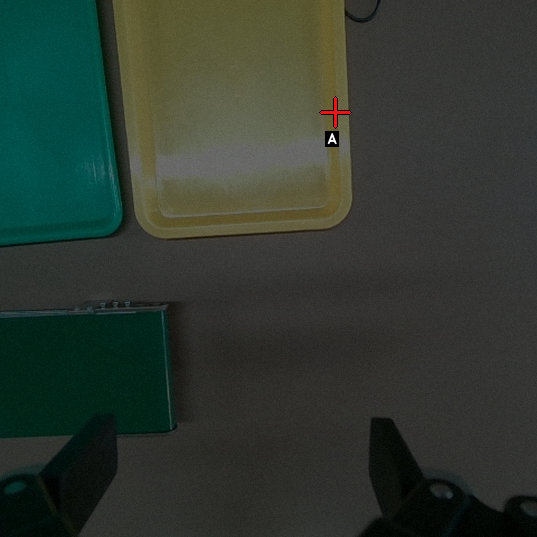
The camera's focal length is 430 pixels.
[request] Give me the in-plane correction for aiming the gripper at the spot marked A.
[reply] 3in to the right and 8in up
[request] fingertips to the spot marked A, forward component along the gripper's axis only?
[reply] approximately 15in
